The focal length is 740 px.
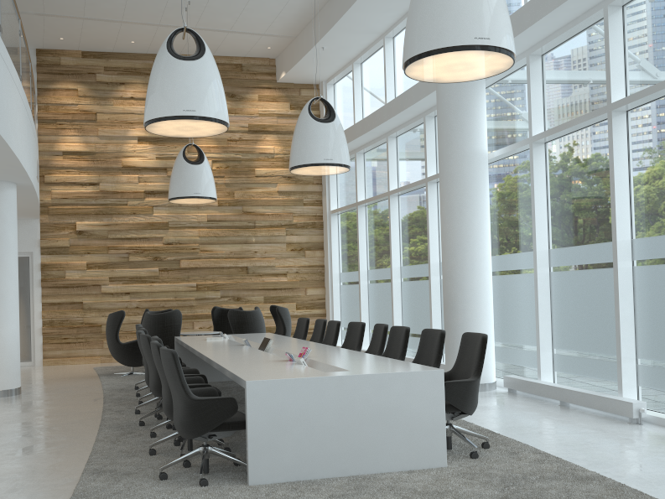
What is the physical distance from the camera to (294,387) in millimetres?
5238

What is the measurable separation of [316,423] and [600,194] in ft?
15.2

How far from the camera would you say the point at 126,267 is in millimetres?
15901

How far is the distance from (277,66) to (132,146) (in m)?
3.71

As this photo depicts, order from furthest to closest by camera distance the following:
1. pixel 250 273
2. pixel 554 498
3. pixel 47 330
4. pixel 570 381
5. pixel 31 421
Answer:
pixel 250 273, pixel 47 330, pixel 570 381, pixel 31 421, pixel 554 498

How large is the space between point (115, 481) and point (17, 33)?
684 centimetres

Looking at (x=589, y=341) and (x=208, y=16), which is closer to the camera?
(x=589, y=341)

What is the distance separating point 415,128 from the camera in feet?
43.2

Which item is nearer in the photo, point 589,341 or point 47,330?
point 589,341

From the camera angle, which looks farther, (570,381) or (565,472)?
(570,381)

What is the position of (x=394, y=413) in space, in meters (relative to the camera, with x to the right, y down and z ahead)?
(0.46, 1.20, 5.44)

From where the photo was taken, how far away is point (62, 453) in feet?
21.0

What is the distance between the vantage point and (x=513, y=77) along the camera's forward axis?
10.1 m

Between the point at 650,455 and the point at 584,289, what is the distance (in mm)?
3000

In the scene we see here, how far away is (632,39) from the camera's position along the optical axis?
25.3ft

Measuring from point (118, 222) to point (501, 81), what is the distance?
9009mm

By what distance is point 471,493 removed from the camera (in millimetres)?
4783

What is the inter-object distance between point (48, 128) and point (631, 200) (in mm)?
12238

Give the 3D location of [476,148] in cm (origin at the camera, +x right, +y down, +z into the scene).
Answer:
(189, -133, 991)

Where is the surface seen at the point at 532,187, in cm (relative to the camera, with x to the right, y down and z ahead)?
(247, -76, 932)

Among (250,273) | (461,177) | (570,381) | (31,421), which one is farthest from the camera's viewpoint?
(250,273)

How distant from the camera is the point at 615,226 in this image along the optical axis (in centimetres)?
773

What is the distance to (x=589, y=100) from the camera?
27.7 ft
